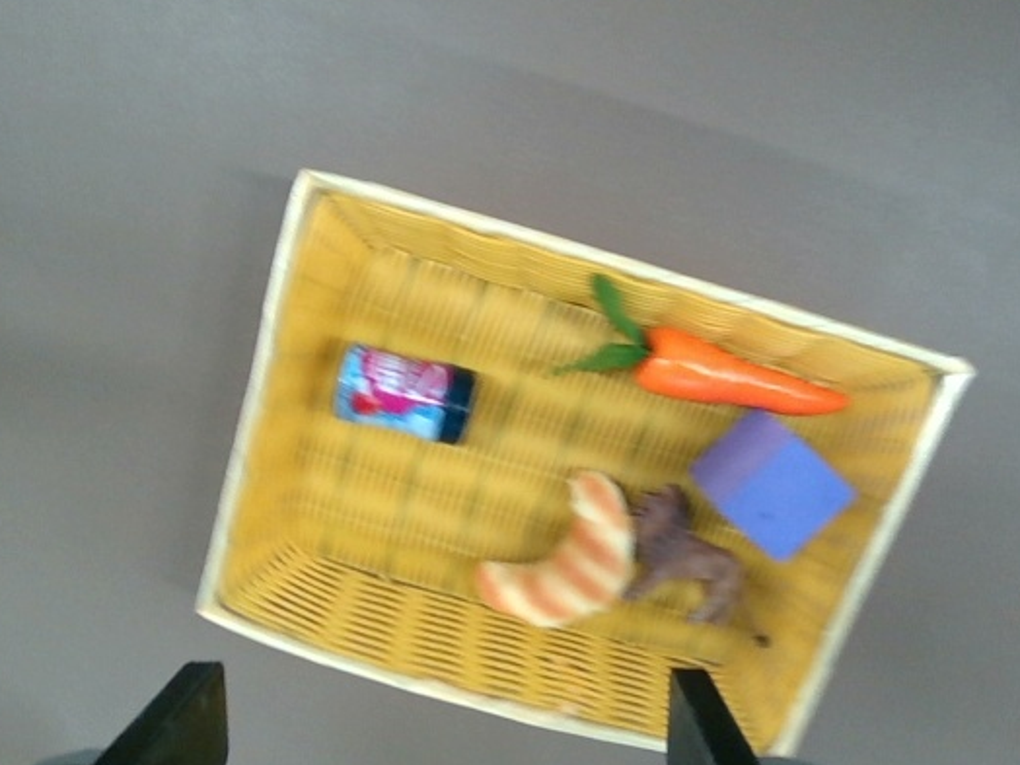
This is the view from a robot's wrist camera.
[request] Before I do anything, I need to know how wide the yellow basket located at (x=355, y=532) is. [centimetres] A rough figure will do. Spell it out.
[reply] Thirty-nine centimetres
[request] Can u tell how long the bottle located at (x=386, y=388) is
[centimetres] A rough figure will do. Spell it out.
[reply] Eight centimetres
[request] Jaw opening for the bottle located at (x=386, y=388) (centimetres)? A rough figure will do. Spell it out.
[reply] Four centimetres
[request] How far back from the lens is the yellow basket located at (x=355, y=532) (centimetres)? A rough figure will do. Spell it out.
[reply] Fifty-one centimetres
